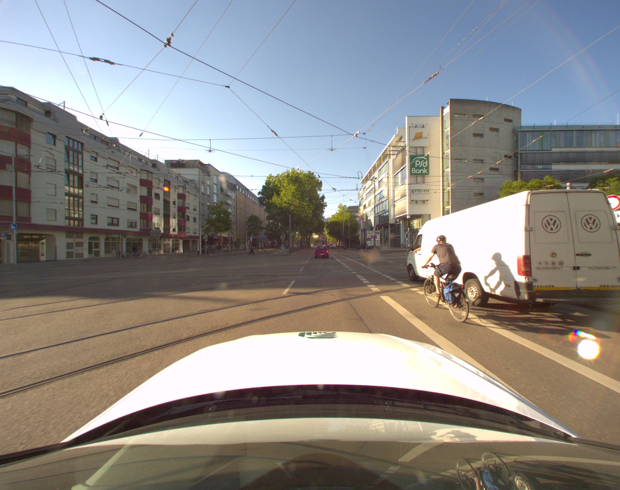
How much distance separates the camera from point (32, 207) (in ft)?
78.7

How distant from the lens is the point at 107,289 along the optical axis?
328 inches

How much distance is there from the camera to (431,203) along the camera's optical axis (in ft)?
142

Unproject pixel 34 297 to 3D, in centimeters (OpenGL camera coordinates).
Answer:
(-879, -167, -728)

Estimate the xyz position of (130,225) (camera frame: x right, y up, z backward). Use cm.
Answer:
(-2936, 293, -3707)

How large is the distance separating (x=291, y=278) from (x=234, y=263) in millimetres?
11204

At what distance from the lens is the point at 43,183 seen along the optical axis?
24983 mm

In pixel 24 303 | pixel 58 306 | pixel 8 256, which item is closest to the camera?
pixel 58 306

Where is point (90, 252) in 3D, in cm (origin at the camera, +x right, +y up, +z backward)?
(-3395, -133, -3511)

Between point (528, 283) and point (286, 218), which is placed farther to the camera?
point (286, 218)

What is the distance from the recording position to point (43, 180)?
25.0 m

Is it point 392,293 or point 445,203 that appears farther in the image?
point 445,203

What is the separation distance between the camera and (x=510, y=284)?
4697 millimetres

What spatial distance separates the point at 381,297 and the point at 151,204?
155ft

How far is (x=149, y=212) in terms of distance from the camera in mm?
40848

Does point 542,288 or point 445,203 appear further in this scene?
point 445,203

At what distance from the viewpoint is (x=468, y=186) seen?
126 ft

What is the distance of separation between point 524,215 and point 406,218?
1993 inches

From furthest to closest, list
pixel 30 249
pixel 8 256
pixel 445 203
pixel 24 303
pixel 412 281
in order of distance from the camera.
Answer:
pixel 445 203 → pixel 30 249 → pixel 8 256 → pixel 412 281 → pixel 24 303

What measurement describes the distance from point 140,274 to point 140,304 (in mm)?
8610

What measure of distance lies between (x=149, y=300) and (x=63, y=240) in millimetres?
31865

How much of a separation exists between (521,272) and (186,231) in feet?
194

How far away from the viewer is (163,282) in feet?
32.1
